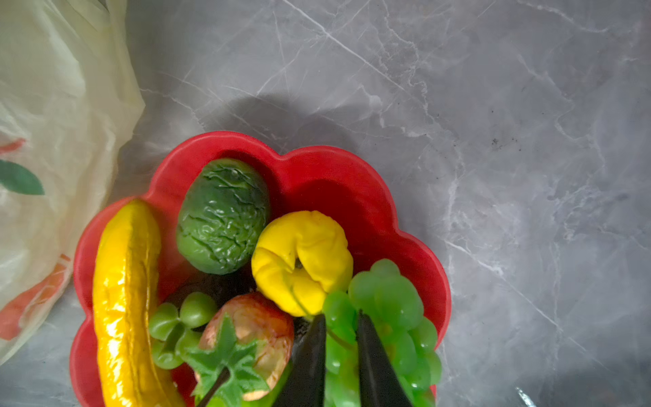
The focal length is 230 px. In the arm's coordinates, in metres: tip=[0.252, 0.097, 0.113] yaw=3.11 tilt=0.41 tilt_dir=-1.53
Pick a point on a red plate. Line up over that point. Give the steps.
Red plate: pixel (317, 178)
Where the gripper would land: (337, 312)
Gap right in the image ≈ -0.016 m
Gap up in the image ≈ 0.058 m
Image right, in the arm's axes = (cos(yaw), sin(yaw)) = (cos(3.11), sin(3.11)) = (-1.000, 0.032)
Image up, in the arm's axes = (-sin(yaw), cos(yaw)) = (-0.032, -1.000)
Move = gap right × image right + gap up × image up = -0.016 × (-1.000, 0.032) + 0.058 × (-0.032, -1.000) = (0.014, -0.059) m
Goal = tip + move = (0.252, 0.097) + (0.014, -0.059) = (0.266, 0.038) m
Distance to move = √(0.014² + (-0.059)²) = 0.061 m
Lined up already (within 0.02 m)? 0.061 ≥ 0.02, so no
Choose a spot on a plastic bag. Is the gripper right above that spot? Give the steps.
Plastic bag: pixel (71, 100)
Where the gripper would land: (337, 312)
Gap right in the image ≈ -0.129 m
Gap up in the image ≈ 0.092 m
Image right, in the arm's axes = (cos(yaw), sin(yaw)) = (cos(3.11), sin(3.11)) = (-1.000, 0.032)
Image up, in the arm's axes = (-sin(yaw), cos(yaw)) = (-0.032, -1.000)
Move = gap right × image right + gap up × image up = -0.129 × (-1.000, 0.032) + 0.092 × (-0.032, -1.000) = (0.126, -0.096) m
Goal = tip + move = (0.252, 0.097) + (0.126, -0.096) = (0.378, 0.001) m
Distance to move = √(0.126² + (-0.096)²) = 0.158 m
Lined up (within 0.02 m)? 0.158 ≥ 0.02, so no
